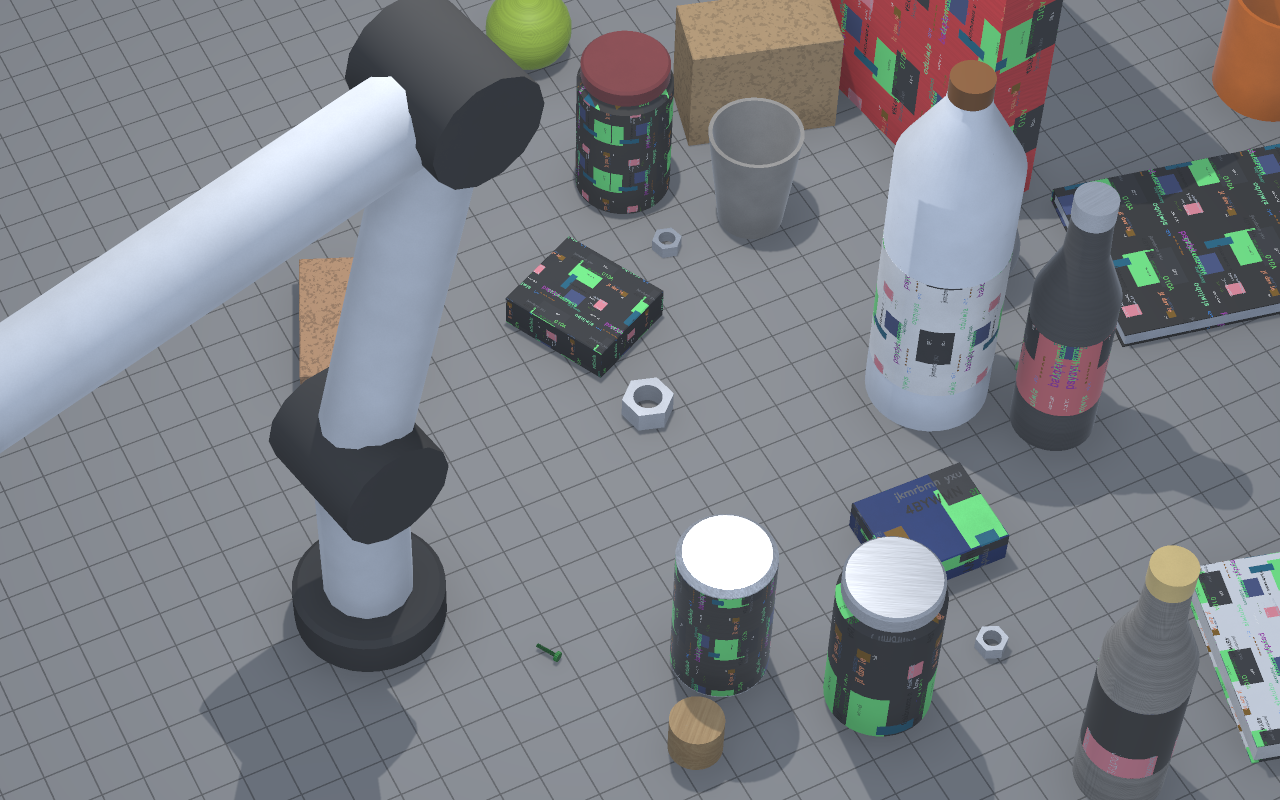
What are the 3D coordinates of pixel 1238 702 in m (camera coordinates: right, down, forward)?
(0.393, 0.199, 2.033)

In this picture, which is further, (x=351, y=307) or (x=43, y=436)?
(x=43, y=436)

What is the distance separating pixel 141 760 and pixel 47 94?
0.606 meters

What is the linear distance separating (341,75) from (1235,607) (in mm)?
803

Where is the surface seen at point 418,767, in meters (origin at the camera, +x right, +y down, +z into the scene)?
(-0.143, 0.238, 2.003)

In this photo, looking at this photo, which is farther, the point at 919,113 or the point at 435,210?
the point at 919,113

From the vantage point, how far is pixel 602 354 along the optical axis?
7.172 ft

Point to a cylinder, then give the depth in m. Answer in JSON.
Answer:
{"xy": [696, 733], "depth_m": 1.987}

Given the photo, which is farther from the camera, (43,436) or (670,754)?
(43,436)

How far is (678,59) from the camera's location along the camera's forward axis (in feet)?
7.658

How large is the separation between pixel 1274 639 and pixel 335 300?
2.283 ft

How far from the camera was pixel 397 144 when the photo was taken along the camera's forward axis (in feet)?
5.637

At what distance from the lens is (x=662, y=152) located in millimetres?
2264

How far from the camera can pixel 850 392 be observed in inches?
86.75

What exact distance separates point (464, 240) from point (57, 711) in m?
0.484

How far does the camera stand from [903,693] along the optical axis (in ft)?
6.501

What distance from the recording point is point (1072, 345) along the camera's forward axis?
6.836 feet

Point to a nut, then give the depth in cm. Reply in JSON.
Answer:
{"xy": [651, 393], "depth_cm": 218.8}

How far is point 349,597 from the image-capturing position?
79.35 inches
